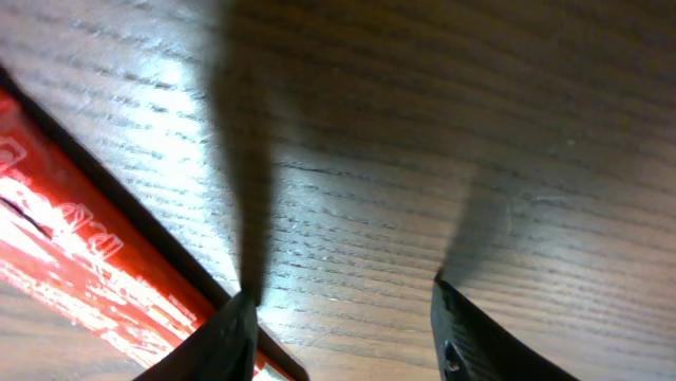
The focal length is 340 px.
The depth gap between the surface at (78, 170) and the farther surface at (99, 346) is 4.1 centimeters.
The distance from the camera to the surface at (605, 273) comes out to 9.7 centimeters.
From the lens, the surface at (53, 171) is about 6.4 centimeters away.
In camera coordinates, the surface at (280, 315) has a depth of 10.3 centimeters.
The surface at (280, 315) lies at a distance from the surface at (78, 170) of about 6.5 centimeters.
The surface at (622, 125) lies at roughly 6.8 centimeters from the camera.
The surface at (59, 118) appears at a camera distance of 6.2 centimeters.
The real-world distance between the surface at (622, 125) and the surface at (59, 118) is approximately 10.8 centimeters.
